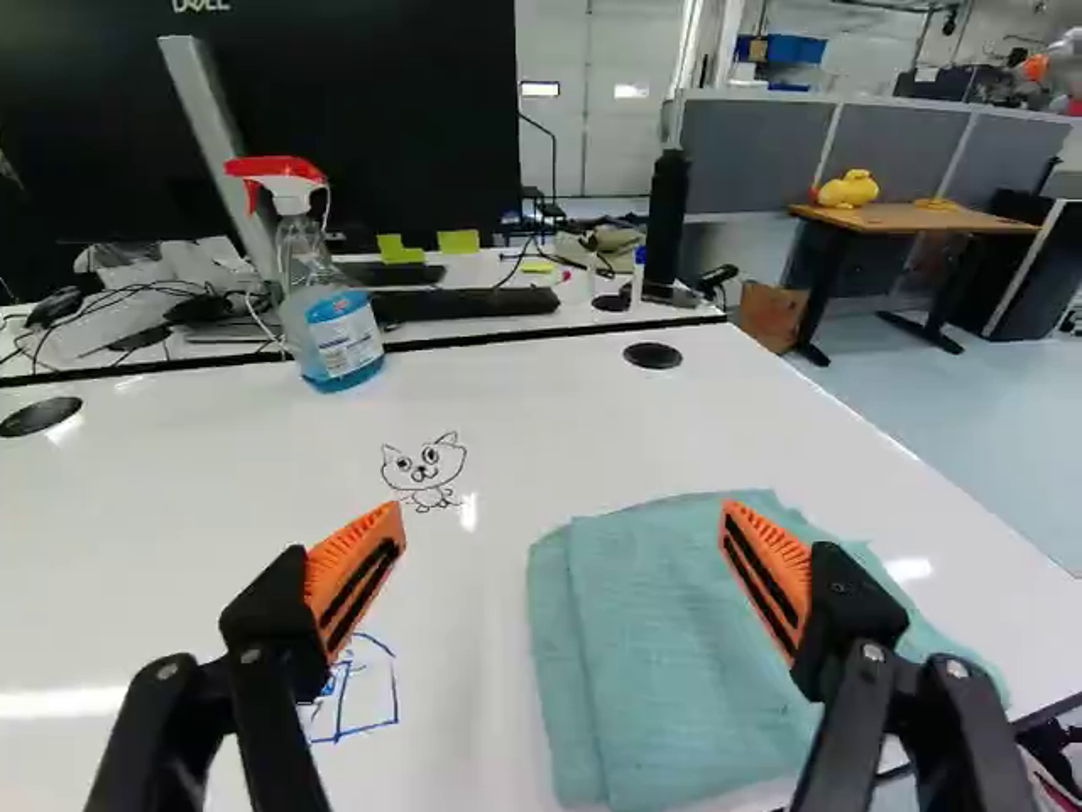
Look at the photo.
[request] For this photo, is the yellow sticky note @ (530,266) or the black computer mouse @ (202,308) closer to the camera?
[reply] the black computer mouse
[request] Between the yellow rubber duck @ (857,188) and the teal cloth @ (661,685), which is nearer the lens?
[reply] the teal cloth
